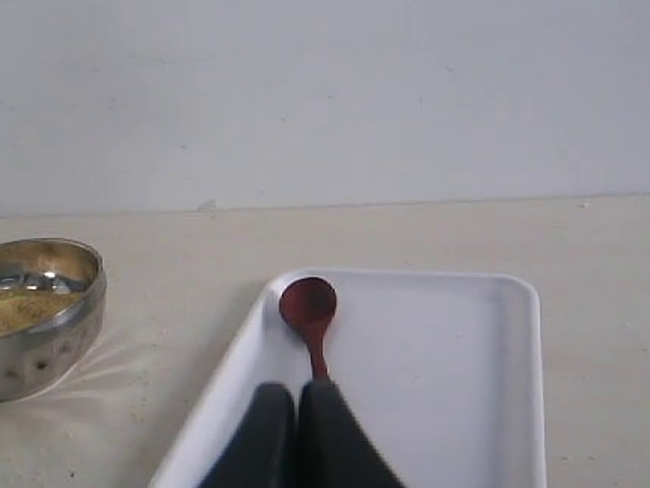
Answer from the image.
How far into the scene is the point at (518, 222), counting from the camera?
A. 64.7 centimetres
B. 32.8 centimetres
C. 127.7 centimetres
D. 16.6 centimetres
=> A. 64.7 centimetres
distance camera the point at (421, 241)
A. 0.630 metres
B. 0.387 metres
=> A. 0.630 metres
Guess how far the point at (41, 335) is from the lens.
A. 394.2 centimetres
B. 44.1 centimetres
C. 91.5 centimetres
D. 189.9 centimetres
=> B. 44.1 centimetres
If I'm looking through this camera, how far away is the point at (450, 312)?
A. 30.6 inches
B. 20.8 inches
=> B. 20.8 inches
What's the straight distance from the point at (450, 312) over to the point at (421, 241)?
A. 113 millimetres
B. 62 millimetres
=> A. 113 millimetres
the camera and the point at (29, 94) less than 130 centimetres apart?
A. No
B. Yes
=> B. Yes
